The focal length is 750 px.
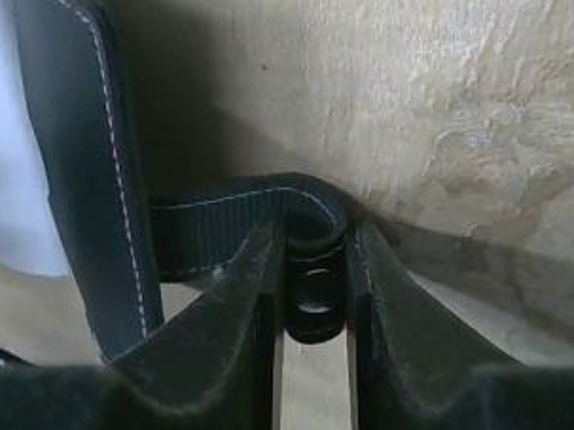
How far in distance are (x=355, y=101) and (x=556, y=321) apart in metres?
0.053

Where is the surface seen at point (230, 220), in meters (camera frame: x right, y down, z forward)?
(-0.011, 0.001, 0.153)

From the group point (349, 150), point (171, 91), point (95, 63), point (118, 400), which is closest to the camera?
point (118, 400)

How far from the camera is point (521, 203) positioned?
12.4cm

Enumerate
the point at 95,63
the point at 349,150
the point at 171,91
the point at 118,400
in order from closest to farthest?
the point at 118,400 < the point at 95,63 < the point at 349,150 < the point at 171,91

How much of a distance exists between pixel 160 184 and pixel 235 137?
3.4cm

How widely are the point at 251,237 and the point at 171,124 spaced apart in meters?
0.051

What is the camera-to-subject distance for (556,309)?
131mm

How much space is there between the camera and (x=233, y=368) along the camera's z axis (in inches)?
3.06

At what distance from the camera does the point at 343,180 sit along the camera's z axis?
147 mm

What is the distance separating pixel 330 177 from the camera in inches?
5.86

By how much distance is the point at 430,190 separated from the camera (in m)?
0.135

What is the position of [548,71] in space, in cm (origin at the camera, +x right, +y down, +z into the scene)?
(3.9, -2.2, 10.9)

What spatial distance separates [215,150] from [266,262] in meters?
0.055

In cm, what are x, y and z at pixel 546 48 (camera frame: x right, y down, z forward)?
(3.9, -2.5, 10.7)

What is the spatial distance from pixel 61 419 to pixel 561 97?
0.095m

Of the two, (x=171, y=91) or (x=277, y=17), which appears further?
(x=171, y=91)

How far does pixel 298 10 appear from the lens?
0.434 ft

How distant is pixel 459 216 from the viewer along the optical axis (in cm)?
13.4

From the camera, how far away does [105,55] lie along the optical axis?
120 mm

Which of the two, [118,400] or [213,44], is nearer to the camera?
[118,400]

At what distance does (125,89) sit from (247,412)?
6.9cm

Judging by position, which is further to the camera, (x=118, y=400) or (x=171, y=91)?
(x=171, y=91)
